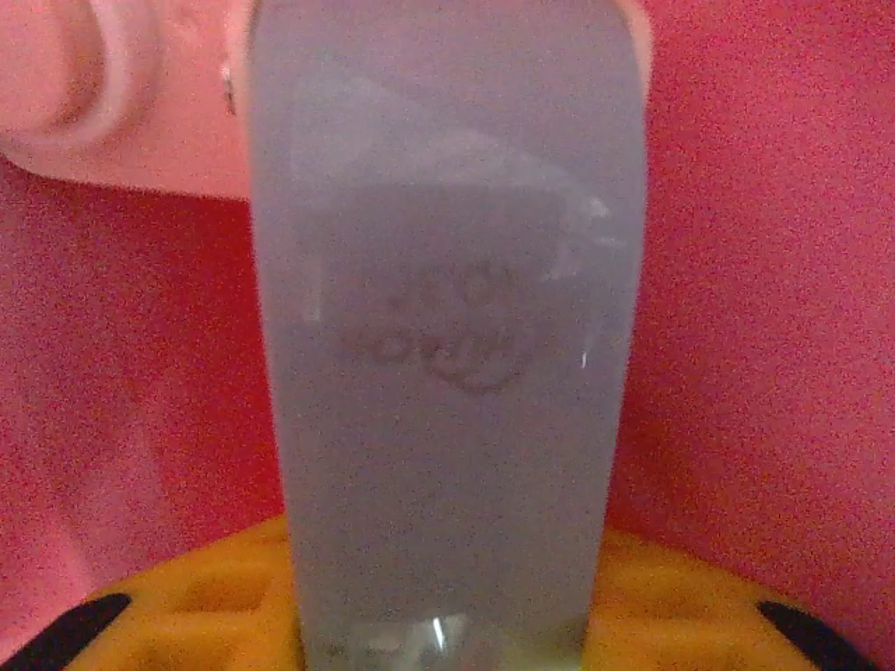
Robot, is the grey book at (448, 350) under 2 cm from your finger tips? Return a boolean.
False

